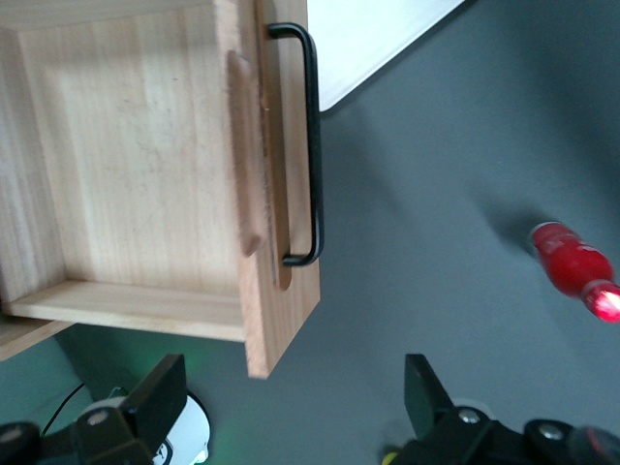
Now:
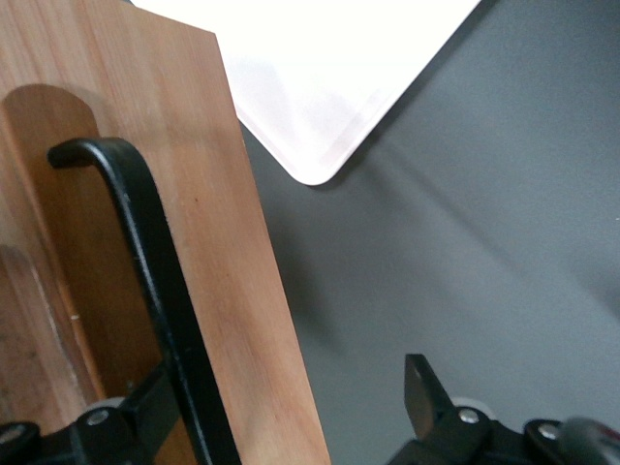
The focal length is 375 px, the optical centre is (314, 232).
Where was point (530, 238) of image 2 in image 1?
[450, 169]
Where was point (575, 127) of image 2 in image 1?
[487, 103]
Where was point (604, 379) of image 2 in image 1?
[474, 261]
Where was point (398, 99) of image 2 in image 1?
[386, 62]
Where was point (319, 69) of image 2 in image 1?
[335, 28]
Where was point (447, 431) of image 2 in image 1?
on the gripper
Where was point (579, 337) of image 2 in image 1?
[466, 235]
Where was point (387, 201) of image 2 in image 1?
[364, 132]
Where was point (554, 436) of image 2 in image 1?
on the gripper
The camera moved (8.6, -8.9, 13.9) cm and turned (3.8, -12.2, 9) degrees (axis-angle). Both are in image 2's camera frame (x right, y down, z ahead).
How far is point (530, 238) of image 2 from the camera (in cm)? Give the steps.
Match in image 1: (450, 169)
Lens distortion: small
Without the rotation = (450, 169) rotated by (-3.8, 12.2, -9) degrees = (536, 160)
Shift in y = 160 - 238 = -78 px
Pixels from centre = 160 - 232 = -72 px
Depth = (focal length · move down - pixels from centre · move ahead) / shift = (375 · (-8.9) - (-72) · 13.9) / (-78) = (-3337.5 - (-1000.8)) / (-78) = -2336.7 / (-78) = 30.0 cm
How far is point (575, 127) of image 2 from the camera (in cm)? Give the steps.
Match in image 1: (487, 103)
Lens distortion: small
Without the rotation = (487, 103) rotated by (-3.8, 12.2, -9) degrees = (566, 81)
Shift in y = 81 - 127 = -46 px
Pixels from centre = 81 - 232 = -151 px
Depth = (focal length · move down - pixels from centre · move ahead) / shift = (375 · (-8.9) - (-151) · 13.9) / (-46) = (-3337.5 - (-2098.9)) / (-46) = -1238.6 / (-46) = 26.9 cm
